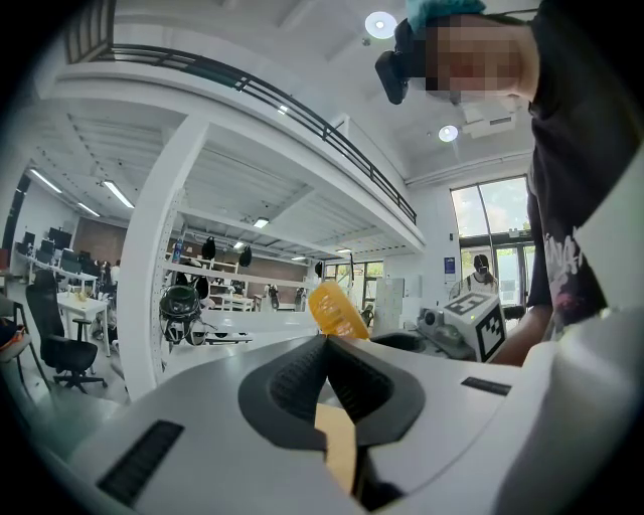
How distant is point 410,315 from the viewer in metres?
3.696

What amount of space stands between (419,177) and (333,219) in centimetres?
325.8

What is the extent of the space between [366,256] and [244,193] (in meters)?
4.252

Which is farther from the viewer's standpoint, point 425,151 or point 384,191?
point 425,151

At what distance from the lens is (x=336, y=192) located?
1.897 metres

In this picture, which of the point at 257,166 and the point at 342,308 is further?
the point at 257,166

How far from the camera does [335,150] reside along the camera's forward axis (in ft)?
5.352

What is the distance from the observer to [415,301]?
370.4cm

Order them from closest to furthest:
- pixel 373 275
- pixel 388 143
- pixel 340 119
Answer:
pixel 340 119 < pixel 388 143 < pixel 373 275

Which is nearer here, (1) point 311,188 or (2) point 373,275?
(1) point 311,188

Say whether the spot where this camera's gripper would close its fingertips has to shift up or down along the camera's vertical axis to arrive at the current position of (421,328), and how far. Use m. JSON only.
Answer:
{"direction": "down", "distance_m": 0.046}

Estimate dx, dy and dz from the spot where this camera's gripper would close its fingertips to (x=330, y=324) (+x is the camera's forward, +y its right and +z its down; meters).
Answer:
(0.032, -0.003, 0.010)

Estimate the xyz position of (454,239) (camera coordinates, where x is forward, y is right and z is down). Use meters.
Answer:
(3.395, 3.504, -0.535)

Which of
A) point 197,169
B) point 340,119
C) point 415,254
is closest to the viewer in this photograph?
point 197,169

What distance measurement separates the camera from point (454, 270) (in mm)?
3296

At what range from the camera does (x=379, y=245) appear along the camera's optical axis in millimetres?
4684

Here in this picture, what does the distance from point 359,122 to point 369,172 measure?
150.8 centimetres

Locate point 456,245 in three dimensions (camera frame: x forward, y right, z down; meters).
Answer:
(3.337, 3.513, -0.366)

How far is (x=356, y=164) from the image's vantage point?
247.7 cm

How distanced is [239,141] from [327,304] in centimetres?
171.6

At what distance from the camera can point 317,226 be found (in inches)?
142.36

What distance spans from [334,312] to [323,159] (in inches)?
76.85

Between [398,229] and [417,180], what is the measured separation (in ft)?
8.406

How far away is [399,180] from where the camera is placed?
160.02 inches

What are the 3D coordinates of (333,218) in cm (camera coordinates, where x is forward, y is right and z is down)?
(315.3, 17.7, -86.5)

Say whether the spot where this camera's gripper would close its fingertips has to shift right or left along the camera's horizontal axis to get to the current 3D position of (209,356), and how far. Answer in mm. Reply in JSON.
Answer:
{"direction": "left", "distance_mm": 1115}

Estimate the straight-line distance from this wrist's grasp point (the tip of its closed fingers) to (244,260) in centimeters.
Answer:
178.8
